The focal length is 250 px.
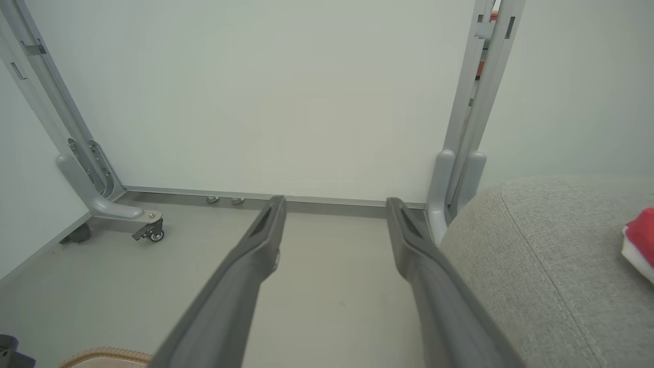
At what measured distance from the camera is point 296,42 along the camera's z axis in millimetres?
469

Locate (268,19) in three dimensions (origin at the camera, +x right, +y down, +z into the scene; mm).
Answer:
(-108, -301, 454)

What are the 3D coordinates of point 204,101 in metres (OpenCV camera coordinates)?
(-0.277, -0.184, 0.559)

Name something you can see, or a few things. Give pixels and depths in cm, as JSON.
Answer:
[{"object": "seat", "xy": [536, 266], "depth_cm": 19.7}, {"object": "castor", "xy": [150, 232], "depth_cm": 63.4}]

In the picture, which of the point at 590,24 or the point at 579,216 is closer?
the point at 579,216

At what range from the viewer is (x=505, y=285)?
0.210m

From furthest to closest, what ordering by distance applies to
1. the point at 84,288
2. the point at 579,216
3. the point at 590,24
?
the point at 84,288 → the point at 590,24 → the point at 579,216

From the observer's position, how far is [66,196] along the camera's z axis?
1.902 ft

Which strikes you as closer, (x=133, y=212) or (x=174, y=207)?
(x=133, y=212)

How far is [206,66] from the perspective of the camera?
0.515 m

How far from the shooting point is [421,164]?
572 mm

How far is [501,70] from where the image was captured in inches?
17.49

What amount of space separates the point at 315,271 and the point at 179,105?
492 millimetres

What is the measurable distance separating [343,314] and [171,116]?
23.07 inches

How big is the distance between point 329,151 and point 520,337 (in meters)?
0.469

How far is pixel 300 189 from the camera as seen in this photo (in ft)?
2.160

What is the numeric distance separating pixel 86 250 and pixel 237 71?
623 millimetres

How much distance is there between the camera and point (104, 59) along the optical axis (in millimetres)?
533
